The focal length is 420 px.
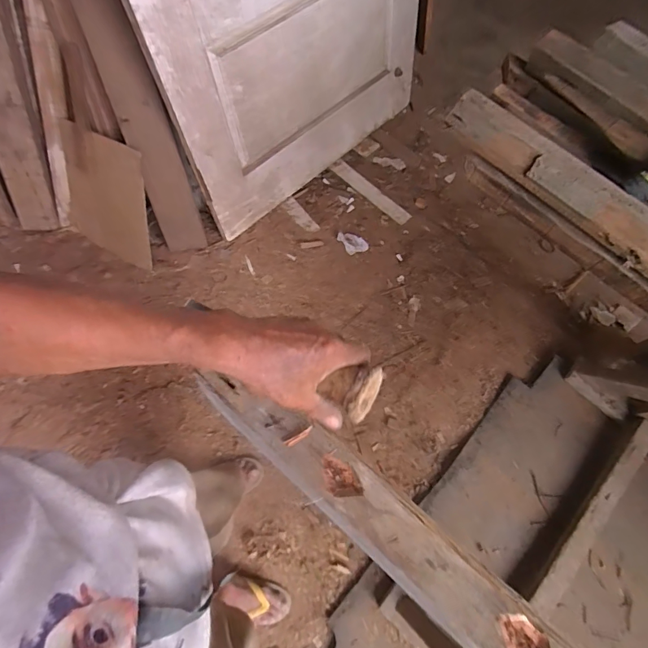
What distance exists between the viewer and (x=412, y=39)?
1.34 m

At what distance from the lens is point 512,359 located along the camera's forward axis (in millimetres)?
1263

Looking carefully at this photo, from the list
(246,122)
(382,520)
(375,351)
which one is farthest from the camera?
(375,351)

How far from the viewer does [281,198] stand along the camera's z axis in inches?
57.67

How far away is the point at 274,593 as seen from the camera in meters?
1.08

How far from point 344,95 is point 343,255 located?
0.49 metres

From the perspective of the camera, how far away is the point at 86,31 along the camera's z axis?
101.0 centimetres

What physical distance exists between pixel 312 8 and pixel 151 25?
16.54 inches

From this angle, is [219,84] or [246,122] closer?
[219,84]

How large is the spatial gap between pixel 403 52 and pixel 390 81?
88mm

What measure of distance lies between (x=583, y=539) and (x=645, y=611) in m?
0.24

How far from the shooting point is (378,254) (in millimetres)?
1442

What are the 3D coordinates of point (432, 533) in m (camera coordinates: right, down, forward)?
(0.098, 0.190, 0.384)

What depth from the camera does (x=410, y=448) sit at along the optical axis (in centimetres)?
116.4

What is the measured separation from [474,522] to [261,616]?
0.59 m

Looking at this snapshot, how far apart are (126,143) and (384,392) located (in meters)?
1.00

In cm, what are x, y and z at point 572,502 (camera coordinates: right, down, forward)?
(64.9, 46.6, 110.9)

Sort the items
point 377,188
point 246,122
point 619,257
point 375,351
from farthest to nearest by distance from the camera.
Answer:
point 377,188
point 375,351
point 246,122
point 619,257

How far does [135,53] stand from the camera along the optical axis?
981 millimetres

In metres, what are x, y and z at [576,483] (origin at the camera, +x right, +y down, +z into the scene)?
(0.677, 0.427, 1.136)

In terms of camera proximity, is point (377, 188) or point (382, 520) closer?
point (382, 520)

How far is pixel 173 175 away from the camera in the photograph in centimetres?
122.5
